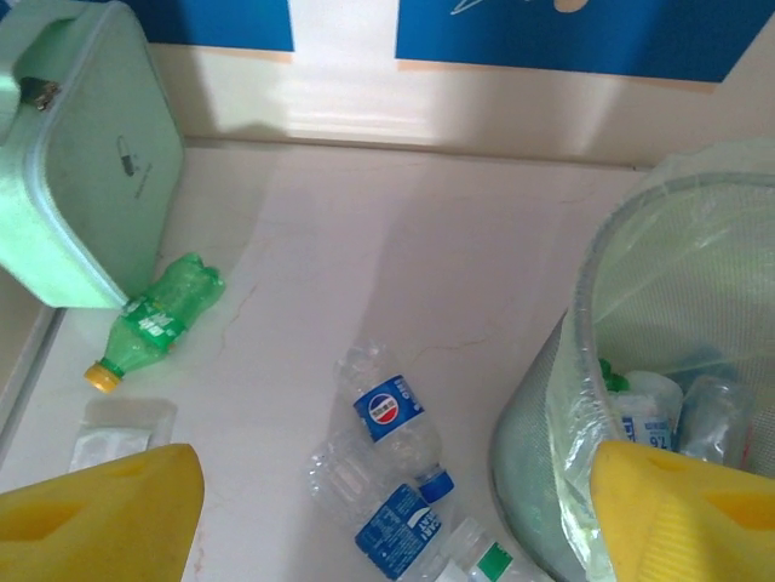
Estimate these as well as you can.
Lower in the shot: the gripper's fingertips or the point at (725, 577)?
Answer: The point at (725, 577).
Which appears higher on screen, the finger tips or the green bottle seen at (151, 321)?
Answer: The green bottle seen at (151, 321).
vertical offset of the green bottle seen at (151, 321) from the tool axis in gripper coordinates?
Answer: Down: 158 millimeters.
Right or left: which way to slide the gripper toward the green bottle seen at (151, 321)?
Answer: Left.
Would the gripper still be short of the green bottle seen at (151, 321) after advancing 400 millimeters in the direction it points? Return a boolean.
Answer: False
